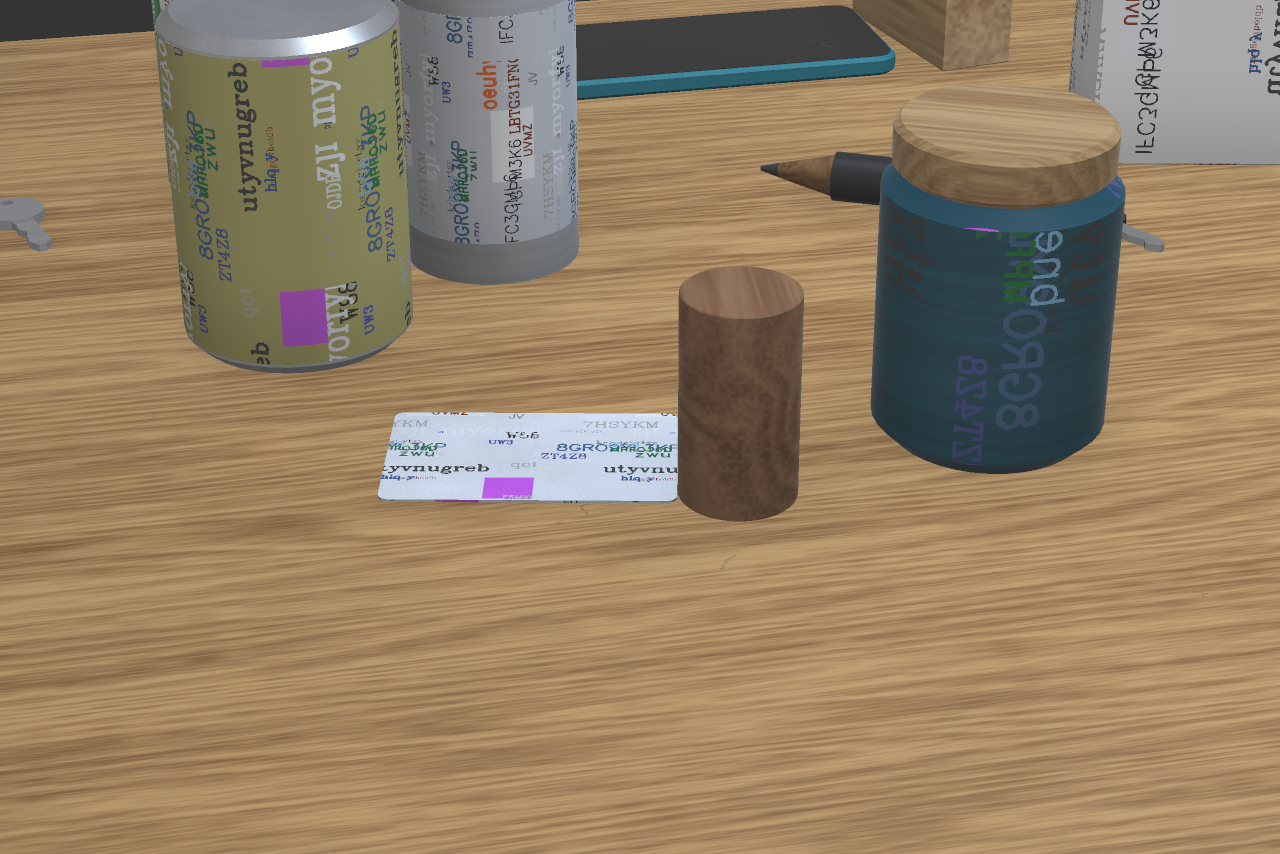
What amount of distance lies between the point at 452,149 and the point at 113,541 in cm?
19.9

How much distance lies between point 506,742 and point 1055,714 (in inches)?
5.36

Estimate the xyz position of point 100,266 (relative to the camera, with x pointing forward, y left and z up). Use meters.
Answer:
(0.863, 0.186, 0.055)

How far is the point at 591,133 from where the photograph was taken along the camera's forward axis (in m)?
0.973

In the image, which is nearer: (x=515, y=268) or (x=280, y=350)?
(x=280, y=350)

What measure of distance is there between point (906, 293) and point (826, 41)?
1.158 ft

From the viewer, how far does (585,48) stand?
1.037 m

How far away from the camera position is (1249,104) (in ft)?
3.054

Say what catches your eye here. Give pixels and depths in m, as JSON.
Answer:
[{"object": "card", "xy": [531, 458], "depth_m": 0.738}, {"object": "phone", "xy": [726, 51], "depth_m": 1.033}]

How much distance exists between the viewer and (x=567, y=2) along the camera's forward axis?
32.33 inches

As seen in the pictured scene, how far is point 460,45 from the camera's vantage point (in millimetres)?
810

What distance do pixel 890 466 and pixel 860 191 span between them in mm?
192

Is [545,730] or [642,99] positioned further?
[642,99]

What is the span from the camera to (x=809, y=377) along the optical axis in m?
0.786

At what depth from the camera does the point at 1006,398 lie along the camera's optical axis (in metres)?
0.712

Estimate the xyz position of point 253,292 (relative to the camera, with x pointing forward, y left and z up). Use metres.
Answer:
(0.773, 0.119, 0.042)

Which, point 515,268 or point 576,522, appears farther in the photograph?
point 515,268

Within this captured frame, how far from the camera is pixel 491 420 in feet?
2.491
